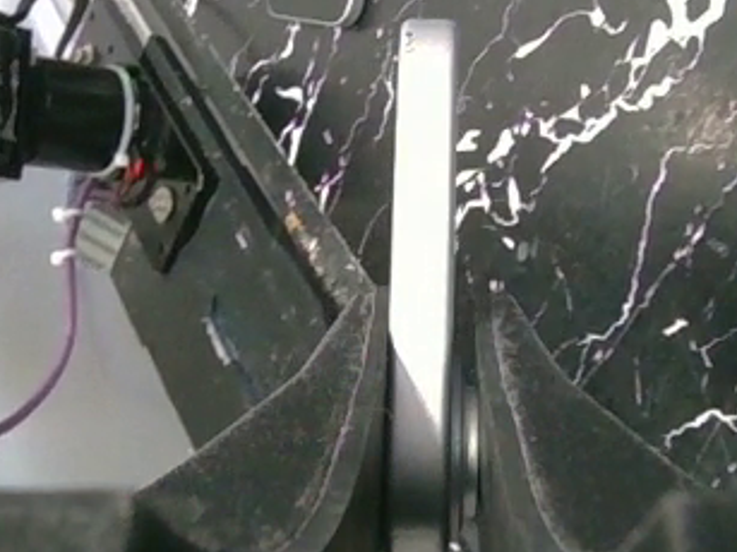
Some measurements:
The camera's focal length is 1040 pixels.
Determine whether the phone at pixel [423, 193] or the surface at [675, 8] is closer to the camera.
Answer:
phone at pixel [423, 193]
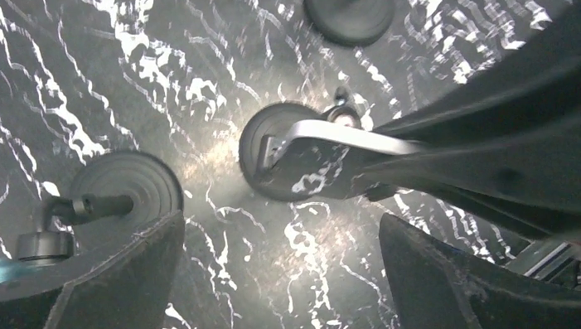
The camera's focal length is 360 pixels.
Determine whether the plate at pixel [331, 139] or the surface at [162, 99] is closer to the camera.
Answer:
plate at pixel [331, 139]
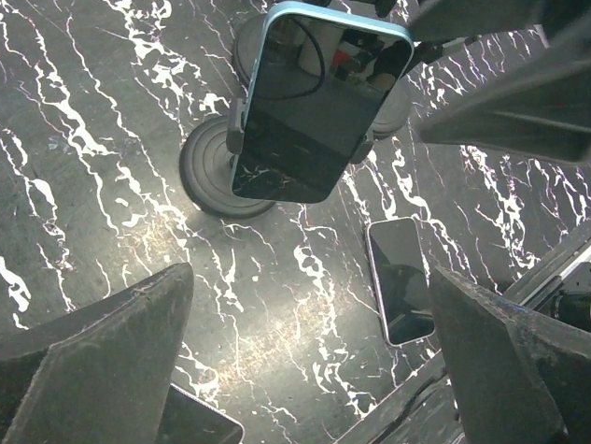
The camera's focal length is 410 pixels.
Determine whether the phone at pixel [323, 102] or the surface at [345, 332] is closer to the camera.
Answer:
phone at pixel [323, 102]
